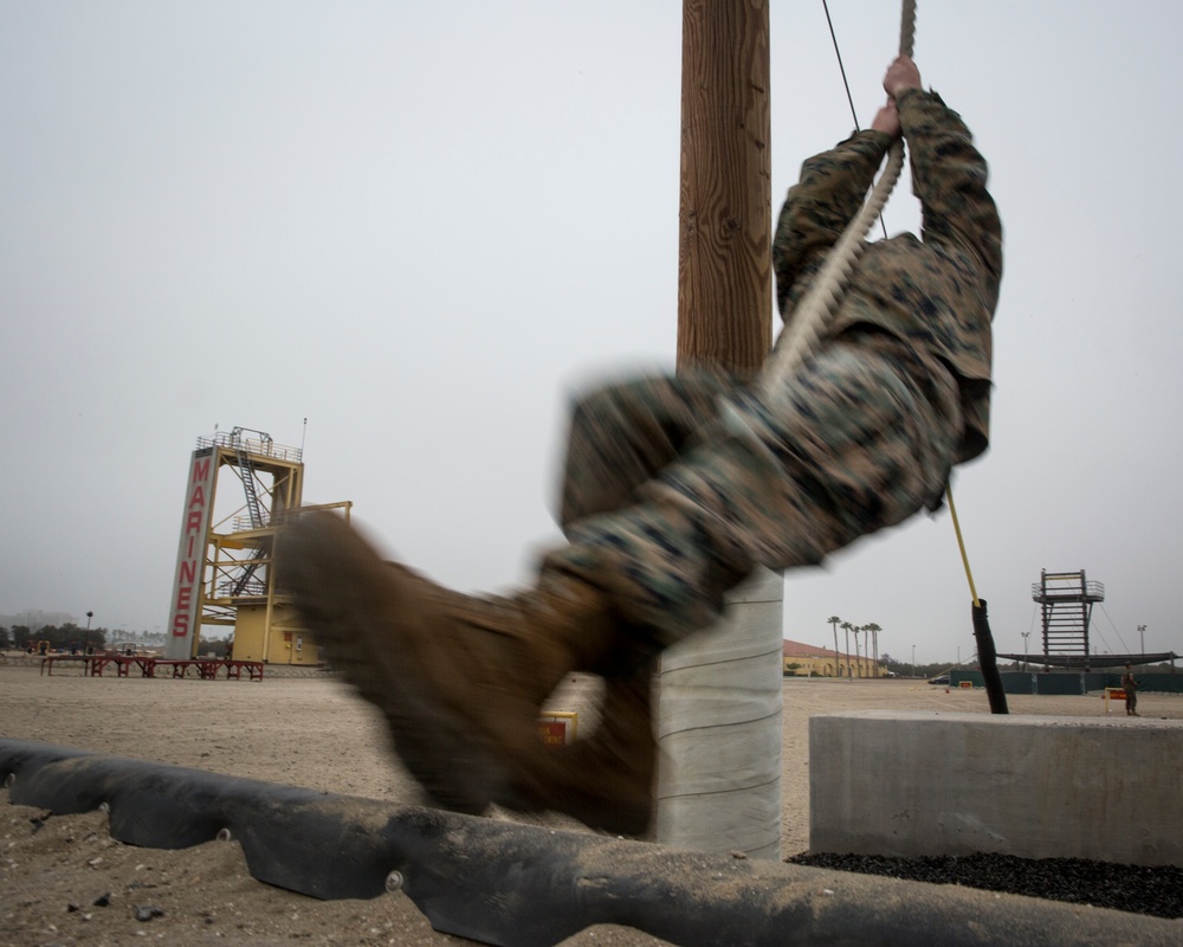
Work out how far the surface at (681, 773) is from the camera's viewpoint. Roughly is fine. Don't use digits.
Answer:
three hundred twenty-three centimetres
Give the depth of the camouflage jacket relative to the camera. Roughly is fine. Don't use digits.
Answer:
two hundred thirty-one centimetres
what is distance between the camouflage trousers @ (749, 476) and the person climbing rope @ (691, 494)
Roughly is fine. Don't use digits.
Answer:
ten centimetres
Does the camouflage trousers fall at a range of less than 300 centimetres from the camera? (yes/no)
Answer:
yes
Which object lies further away from the lens, the surface at (957, 217) or the person climbing rope @ (691, 494)?
Answer:
the surface at (957, 217)
From this vantage point, how far off is the surface at (852, 413)? Roughly is fine. Don't use digits.
Answer:
one hundred ninety-one centimetres
